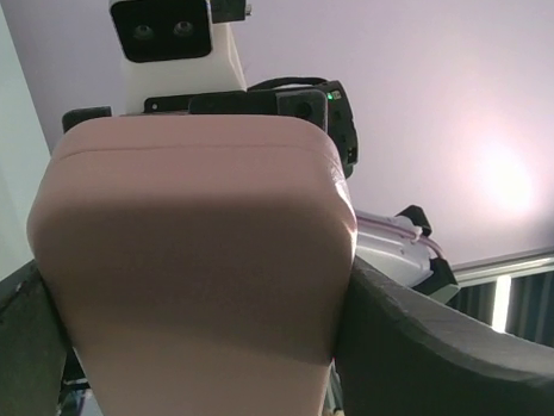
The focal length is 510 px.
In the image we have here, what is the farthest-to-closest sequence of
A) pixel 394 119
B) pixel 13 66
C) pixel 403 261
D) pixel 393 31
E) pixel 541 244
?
pixel 541 244
pixel 394 119
pixel 393 31
pixel 13 66
pixel 403 261

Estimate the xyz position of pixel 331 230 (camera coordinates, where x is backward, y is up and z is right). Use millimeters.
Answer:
(-104, -4, 10)

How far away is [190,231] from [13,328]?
0.038m

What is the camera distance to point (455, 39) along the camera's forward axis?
31.62 inches

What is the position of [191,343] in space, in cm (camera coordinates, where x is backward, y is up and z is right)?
(-12.5, -3.3, -2.1)

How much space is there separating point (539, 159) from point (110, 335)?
953 millimetres

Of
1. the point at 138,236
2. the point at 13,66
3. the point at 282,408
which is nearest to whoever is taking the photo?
the point at 138,236

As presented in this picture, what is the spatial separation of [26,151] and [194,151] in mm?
585

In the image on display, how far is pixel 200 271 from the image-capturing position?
0.356ft

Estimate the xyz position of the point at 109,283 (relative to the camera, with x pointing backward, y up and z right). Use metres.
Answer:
(-0.109, -0.017, -0.037)

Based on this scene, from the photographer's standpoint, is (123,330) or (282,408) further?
(282,408)

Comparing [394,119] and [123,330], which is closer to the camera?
[123,330]

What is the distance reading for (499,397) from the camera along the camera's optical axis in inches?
2.52

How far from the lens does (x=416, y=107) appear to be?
84.5 cm

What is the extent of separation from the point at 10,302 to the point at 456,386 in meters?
0.077

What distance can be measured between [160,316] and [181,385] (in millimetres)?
29

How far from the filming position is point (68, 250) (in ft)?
0.335

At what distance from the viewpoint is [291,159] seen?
0.105 m

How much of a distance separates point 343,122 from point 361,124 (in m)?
0.541

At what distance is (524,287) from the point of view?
3.266 metres

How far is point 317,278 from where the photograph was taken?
11.3 cm

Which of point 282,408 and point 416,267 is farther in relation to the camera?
point 416,267

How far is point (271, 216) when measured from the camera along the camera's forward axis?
0.100 m
